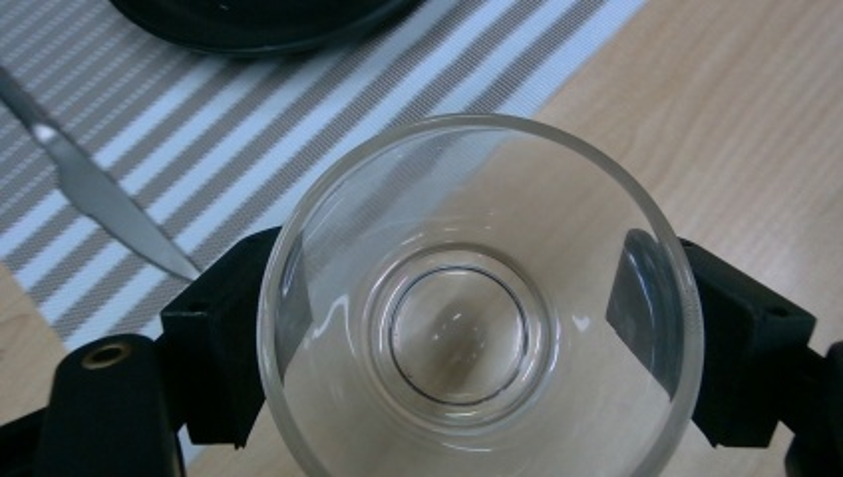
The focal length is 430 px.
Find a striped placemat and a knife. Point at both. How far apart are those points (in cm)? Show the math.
Striped placemat: pixel (215, 134), depth ≈ 21.5 cm
Knife: pixel (98, 197), depth ≈ 21.1 cm
Gap in the image plane ≈ 6.5 cm
Depth gap = 21.5 − 21.1 = 0.4 cm
Distance = √(gap in the image plane² + depth gap²) = √(6.5² + 0.4²) = 6.5 cm
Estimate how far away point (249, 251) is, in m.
0.083
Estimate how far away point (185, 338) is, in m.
0.065
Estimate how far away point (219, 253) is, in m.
0.199
